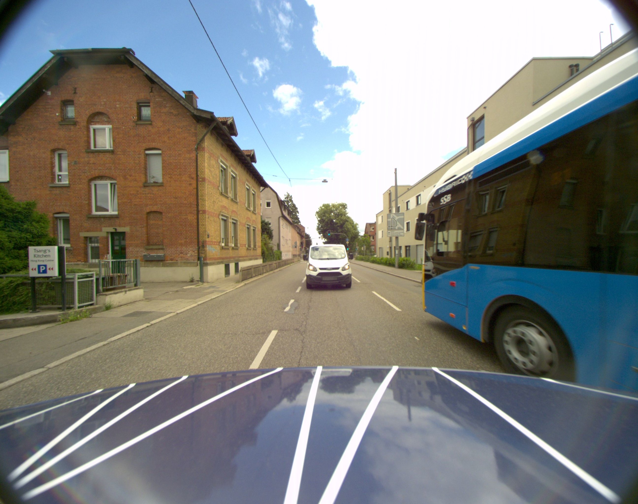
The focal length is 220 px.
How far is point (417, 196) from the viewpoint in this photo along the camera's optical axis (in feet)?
90.9

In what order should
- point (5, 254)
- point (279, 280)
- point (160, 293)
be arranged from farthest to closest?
1. point (279, 280)
2. point (160, 293)
3. point (5, 254)

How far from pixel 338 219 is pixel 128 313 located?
64.7 m

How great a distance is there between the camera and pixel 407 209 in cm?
3102

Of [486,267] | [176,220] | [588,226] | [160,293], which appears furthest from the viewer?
[176,220]

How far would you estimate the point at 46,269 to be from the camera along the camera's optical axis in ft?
17.6

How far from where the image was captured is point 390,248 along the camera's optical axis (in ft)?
127

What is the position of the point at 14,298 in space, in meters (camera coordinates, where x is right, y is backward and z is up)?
(-7.66, -5.61, -1.10)

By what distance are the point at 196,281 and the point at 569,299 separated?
13111mm

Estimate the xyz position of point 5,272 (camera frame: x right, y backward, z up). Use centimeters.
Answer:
(-840, -597, -49)

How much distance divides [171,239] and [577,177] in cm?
1410

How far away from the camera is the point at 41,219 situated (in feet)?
24.6

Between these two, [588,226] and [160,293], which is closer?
[588,226]

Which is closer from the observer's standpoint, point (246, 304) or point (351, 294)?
point (246, 304)

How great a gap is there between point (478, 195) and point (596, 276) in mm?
1442

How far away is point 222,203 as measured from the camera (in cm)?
1384

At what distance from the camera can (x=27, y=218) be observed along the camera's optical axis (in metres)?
6.79

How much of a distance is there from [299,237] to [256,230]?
4368 centimetres

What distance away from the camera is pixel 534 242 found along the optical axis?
7.49ft

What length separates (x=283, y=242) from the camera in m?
36.8

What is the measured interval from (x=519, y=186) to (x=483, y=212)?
23.1 inches

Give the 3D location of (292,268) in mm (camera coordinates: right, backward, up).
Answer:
(-3105, -24700, -1558)
